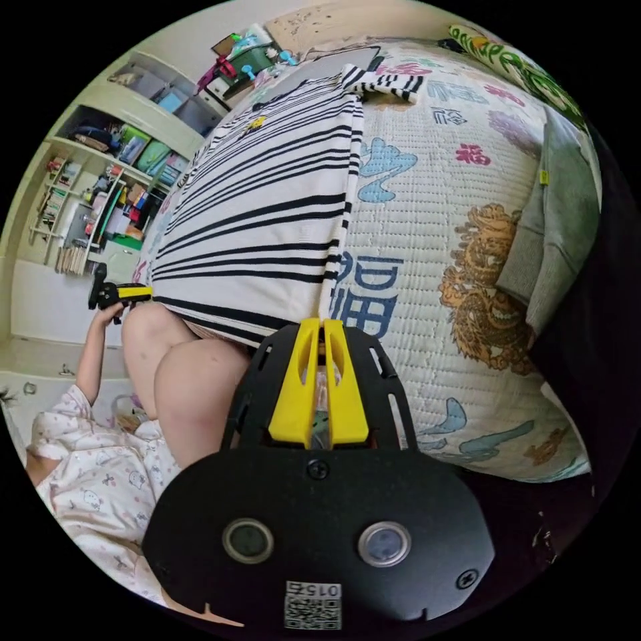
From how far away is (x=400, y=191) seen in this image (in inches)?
8.47

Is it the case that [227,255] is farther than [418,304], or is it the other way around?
[227,255]

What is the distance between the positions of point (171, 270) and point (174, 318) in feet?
0.461

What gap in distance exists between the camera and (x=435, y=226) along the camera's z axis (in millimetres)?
195

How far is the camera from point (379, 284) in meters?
0.227

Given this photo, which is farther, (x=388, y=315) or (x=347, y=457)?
(x=388, y=315)

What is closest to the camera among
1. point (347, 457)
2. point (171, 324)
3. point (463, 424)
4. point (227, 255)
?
point (347, 457)

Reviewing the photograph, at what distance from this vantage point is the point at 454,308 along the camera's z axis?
0.187m

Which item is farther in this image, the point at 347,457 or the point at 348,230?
the point at 348,230

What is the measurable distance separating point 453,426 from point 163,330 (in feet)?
2.054

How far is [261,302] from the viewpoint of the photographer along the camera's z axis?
0.916 ft

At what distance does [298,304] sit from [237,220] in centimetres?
23.0

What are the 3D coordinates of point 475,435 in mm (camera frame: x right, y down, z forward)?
(193, 135, 165)

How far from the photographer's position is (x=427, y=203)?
19.9 cm

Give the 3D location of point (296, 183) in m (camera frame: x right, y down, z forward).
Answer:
(-0.042, -0.241, 0.264)

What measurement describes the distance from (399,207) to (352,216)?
0.224 ft

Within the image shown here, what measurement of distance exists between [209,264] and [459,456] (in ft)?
1.791

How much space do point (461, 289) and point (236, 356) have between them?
332mm

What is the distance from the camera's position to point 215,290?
12.83 inches

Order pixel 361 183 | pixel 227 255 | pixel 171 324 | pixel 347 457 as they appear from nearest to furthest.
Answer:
1. pixel 347 457
2. pixel 361 183
3. pixel 227 255
4. pixel 171 324

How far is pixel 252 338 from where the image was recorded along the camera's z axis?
0.286 meters

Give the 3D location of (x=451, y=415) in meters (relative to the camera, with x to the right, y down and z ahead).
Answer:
(0.156, 0.105, 0.180)

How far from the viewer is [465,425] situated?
172 mm
